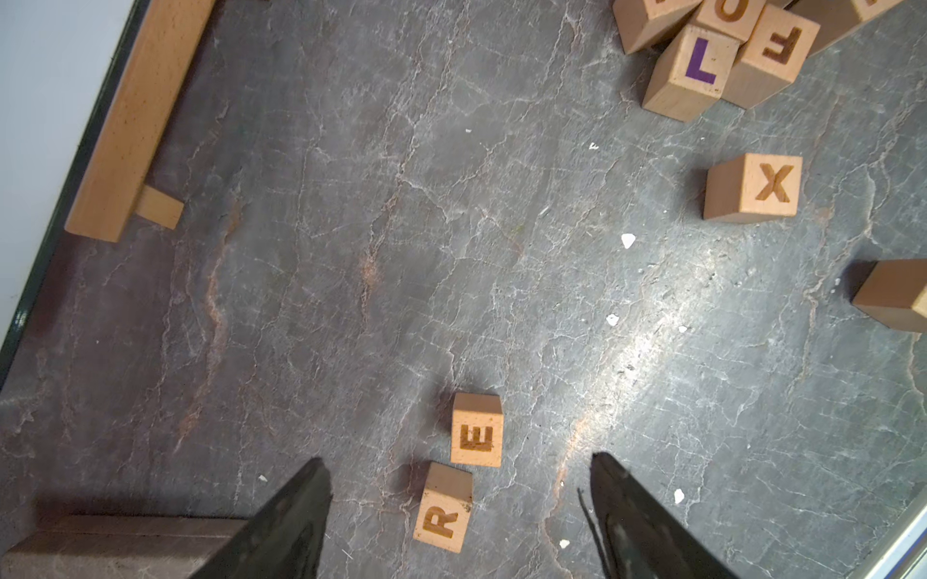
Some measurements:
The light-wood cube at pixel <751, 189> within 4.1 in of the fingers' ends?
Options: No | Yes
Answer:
No
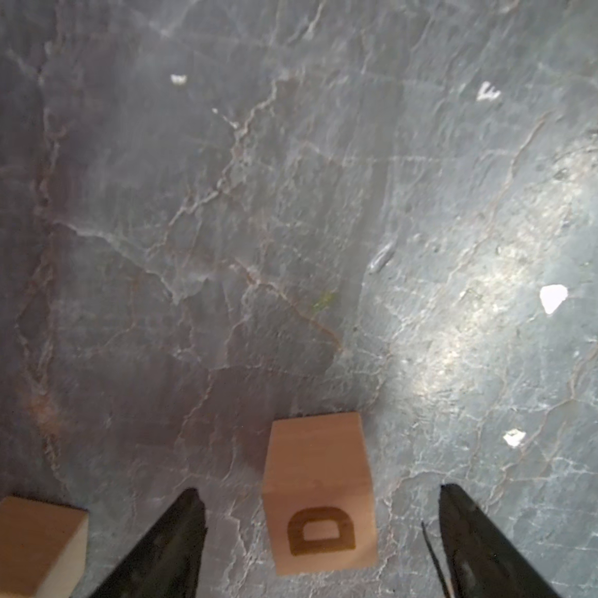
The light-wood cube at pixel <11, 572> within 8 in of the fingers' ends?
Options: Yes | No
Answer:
Yes
